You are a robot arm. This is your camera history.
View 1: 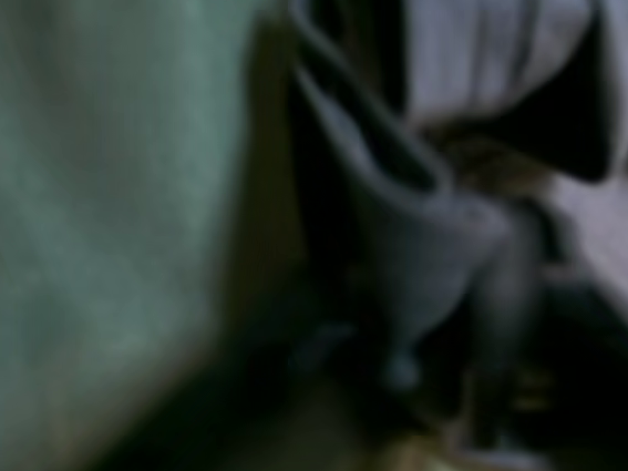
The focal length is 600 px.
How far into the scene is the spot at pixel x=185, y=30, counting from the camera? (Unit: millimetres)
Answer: Approximately 109 mm.
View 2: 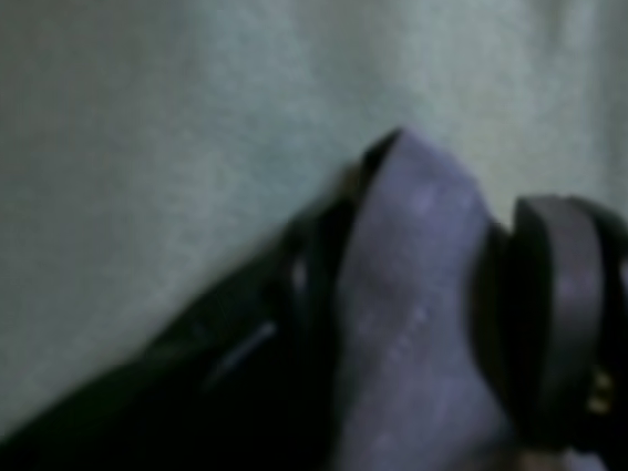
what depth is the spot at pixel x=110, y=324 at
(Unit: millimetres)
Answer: That's 118 mm.
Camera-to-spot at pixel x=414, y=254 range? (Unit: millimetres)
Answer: About 99 mm from the camera.
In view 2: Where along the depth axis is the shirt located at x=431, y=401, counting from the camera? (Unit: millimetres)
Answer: It's about 97 mm away.
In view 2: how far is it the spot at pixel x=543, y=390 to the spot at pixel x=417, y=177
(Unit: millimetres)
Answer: Around 41 mm, point to point.
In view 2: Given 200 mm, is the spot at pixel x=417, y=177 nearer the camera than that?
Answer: yes
